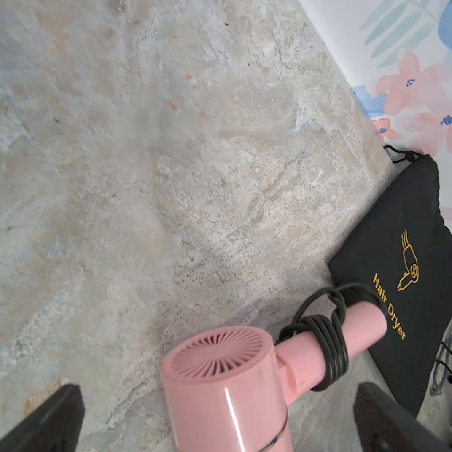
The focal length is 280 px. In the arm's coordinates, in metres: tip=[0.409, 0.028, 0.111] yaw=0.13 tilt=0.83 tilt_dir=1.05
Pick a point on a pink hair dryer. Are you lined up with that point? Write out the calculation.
Pink hair dryer: pixel (232, 379)
Where the gripper would land if lowered straight down: (134, 343)
Error right in the image ≈ 0.028 m
Error up in the image ≈ -0.009 m
Image right, in the arm's axes = (cos(yaw), sin(yaw)) = (cos(0.13), sin(0.13)) = (0.992, 0.130)
Image up, in the arm's axes = (-sin(yaw), cos(yaw)) = (-0.130, 0.992)
Move = error right × image right + error up × image up = 0.028 × (0.992, 0.130) + (-0.009) × (-0.130, 0.992) = (0.029, -0.005) m
Goal = tip + move = (0.409, 0.028) + (0.029, -0.005) = (0.438, 0.023) m
Length of the move = √(0.029² + (-0.005)²) = 0.029 m
Lined up (within 0.02 m)? 0.029 ≥ 0.02, so no
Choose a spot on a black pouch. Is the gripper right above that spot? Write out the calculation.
Black pouch: pixel (401, 253)
Where the gripper would land if lowered straight down: (134, 343)
Error right in the image ≈ 0.324 m
Error up in the image ≈ 0.067 m
Image right, in the arm's axes = (cos(yaw), sin(yaw)) = (cos(0.13), sin(0.13)) = (0.992, 0.130)
Image up, in the arm's axes = (-sin(yaw), cos(yaw)) = (-0.130, 0.992)
Move = error right × image right + error up × image up = 0.324 × (0.992, 0.130) + 0.067 × (-0.130, 0.992) = (0.313, 0.109) m
Goal = tip + move = (0.409, 0.028) + (0.313, 0.109) = (0.722, 0.137) m
Length of the move = √(0.313² + 0.109²) = 0.331 m
Lined up (within 0.02 m)? 0.331 ≥ 0.02, so no
